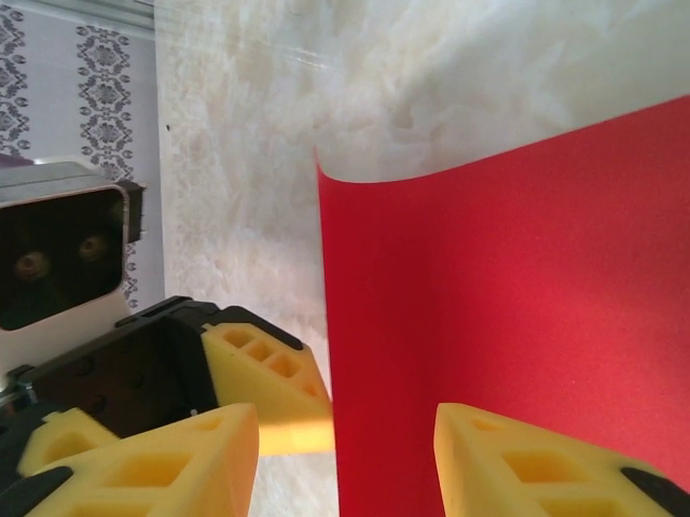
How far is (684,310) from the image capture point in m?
0.10

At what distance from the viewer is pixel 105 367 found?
0.14 meters

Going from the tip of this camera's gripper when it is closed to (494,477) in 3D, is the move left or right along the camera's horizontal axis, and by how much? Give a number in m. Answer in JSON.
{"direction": "right", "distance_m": 0.021}

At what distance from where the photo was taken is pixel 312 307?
0.842 ft

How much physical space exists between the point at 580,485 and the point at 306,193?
0.22 meters

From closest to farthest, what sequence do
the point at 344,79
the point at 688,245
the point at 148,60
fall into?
the point at 688,245 → the point at 344,79 → the point at 148,60

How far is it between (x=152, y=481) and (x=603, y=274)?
0.12 m

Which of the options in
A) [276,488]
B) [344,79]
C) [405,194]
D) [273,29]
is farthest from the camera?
[276,488]

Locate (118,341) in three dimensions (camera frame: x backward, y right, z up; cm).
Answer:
(-14.4, -7.8, -2.7)

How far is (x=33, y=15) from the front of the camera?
23.03 inches

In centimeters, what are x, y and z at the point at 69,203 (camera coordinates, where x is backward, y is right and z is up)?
(-11.3, -7.4, 1.6)

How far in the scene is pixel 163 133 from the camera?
60.0 cm

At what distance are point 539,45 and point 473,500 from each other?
129 mm

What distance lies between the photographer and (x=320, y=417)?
0.14 meters

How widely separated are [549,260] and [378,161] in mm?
96

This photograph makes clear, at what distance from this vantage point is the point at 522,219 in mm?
137

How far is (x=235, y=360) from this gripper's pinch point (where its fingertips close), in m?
0.06

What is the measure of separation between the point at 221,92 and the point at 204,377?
11.93 inches

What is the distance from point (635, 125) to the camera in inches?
4.29

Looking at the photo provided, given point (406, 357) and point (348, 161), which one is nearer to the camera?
point (406, 357)

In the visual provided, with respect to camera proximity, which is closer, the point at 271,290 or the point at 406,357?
the point at 406,357

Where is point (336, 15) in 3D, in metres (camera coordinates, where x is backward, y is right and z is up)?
(-0.222, -0.004, 0.131)

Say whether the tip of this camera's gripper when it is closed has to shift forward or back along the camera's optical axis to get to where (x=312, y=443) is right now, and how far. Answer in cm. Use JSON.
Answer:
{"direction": "forward", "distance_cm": 4.3}

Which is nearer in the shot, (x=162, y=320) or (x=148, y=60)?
(x=162, y=320)

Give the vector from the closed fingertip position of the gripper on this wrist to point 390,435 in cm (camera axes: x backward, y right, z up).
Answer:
(-8.9, 1.9, -3.9)

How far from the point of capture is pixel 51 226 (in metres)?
0.11

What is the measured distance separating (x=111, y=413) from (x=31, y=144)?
616mm
